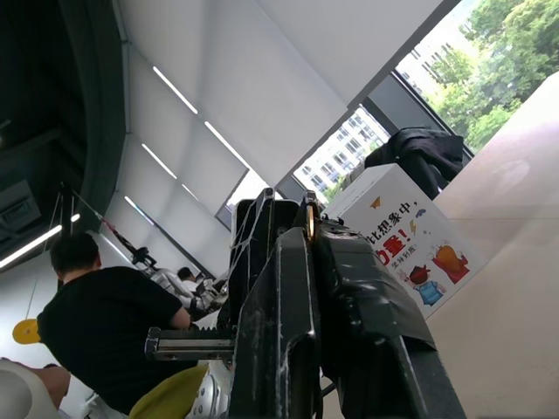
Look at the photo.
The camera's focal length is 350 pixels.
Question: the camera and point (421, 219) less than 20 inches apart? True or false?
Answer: true

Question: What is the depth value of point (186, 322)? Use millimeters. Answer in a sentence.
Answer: The estimated depth of point (186, 322) from the camera is 1205 millimeters.

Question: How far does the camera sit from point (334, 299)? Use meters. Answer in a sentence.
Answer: The distance from the camera to point (334, 299) is 0.062 meters.

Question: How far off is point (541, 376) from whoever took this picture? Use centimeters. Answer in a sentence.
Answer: Point (541, 376) is at a depth of 24.3 centimeters.

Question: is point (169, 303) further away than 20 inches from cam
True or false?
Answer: true

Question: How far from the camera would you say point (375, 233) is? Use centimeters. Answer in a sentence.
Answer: The distance between the lens and point (375, 233) is 36.8 centimeters.

